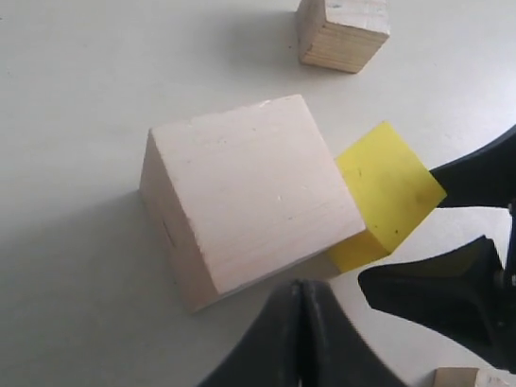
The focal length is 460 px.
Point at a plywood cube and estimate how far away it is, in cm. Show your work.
Location: (247, 195)
Endpoints: (205, 115), (278, 270)
Apparent span = √((278 - 205)² + (270 - 115)²) = 171 px
Real span ≈ 7.9 cm
Distance from the camera = focal length · real span / apparent span = 460 · 7.9 / 171 = 21.3 cm
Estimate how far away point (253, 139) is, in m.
0.221
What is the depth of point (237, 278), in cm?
19.6
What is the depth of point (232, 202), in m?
0.206
